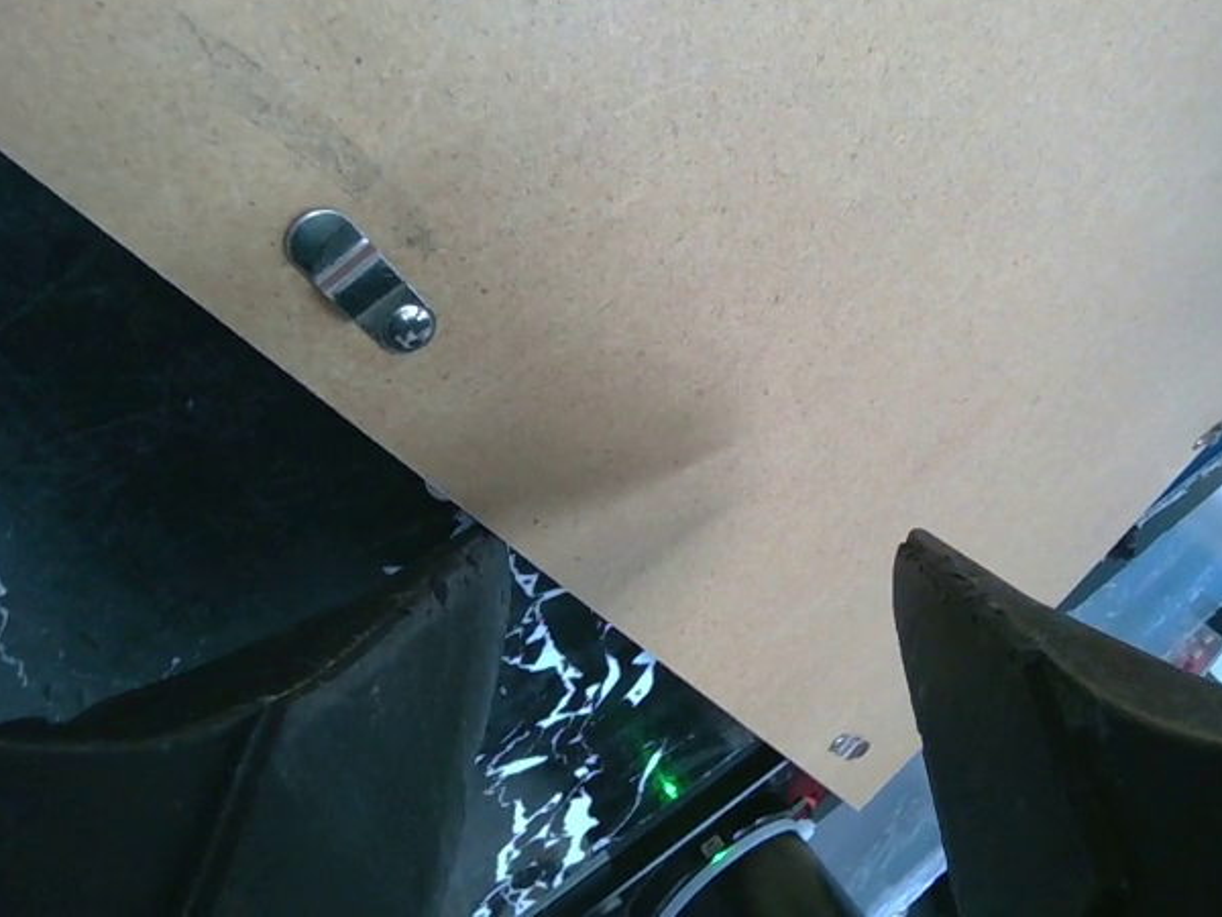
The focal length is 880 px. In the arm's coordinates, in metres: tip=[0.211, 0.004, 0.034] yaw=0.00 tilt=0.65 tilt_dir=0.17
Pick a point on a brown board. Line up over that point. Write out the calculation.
Brown board: pixel (856, 219)
Spot straight below the gripper: (640, 481)
Gap right in the image ≈ 0.048 m
Gap up in the image ≈ 0.037 m
Image right, in the arm's axes = (cos(yaw), sin(yaw)) = (cos(0.00), sin(0.00)) = (1.000, 0.000)
Image up, in the arm's axes = (-sin(yaw), cos(yaw)) = (0.000, 1.000)
Move = gap right × image right + gap up × image up = 0.048 × (1.000, 0.000) + 0.037 × (0.000, 1.000) = (0.048, 0.037) m
Goal = tip + move = (0.211, 0.004) + (0.048, 0.037) = (0.259, 0.041) m
Length of the move = √(0.048² + 0.037²) = 0.061 m
Lined up to begin with (within 0.02 m)? 0.061 ≥ 0.02, so no
